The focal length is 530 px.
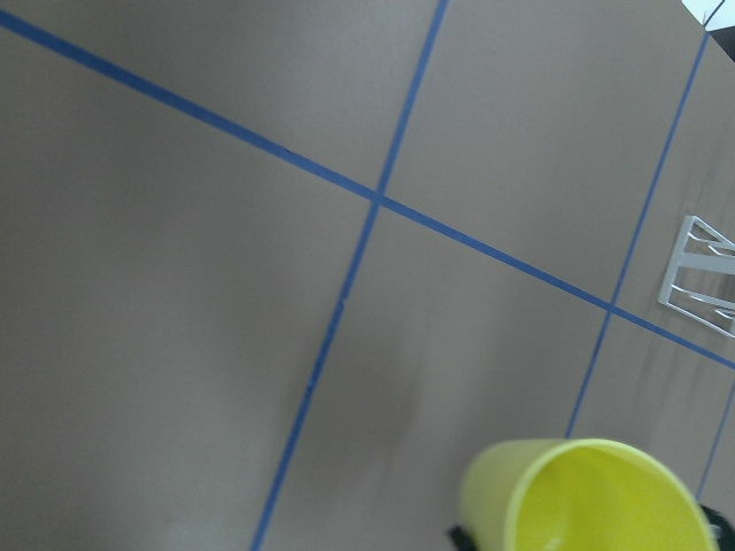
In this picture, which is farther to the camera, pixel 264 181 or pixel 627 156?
pixel 627 156

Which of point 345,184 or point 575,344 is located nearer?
point 345,184

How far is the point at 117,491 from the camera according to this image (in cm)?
43.2

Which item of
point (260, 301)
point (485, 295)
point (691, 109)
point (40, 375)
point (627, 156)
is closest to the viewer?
point (40, 375)

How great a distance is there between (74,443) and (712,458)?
988 millimetres

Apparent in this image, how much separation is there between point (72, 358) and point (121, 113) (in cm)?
18.6

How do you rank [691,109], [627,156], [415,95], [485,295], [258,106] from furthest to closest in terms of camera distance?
[691,109] → [627,156] → [485,295] → [415,95] → [258,106]

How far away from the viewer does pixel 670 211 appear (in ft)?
2.44

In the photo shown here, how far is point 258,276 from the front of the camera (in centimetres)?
46.3

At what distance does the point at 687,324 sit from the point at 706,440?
0.24 meters

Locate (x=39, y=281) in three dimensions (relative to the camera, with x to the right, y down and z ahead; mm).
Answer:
(-235, 2, 382)

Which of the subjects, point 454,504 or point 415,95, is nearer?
point 415,95

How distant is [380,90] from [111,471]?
398 millimetres

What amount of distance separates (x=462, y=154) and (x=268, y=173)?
21.0 centimetres

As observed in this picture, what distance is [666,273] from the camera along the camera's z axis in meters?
0.76

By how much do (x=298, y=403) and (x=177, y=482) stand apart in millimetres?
122

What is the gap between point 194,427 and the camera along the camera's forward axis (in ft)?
1.50

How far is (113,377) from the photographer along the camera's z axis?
417 mm

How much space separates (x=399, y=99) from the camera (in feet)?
1.65

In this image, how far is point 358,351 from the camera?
1.725 ft

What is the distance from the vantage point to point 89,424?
0.41 meters

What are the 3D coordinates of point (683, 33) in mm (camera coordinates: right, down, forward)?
(414, -322, 696)

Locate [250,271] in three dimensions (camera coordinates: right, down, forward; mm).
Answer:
(-101, -6, 458)
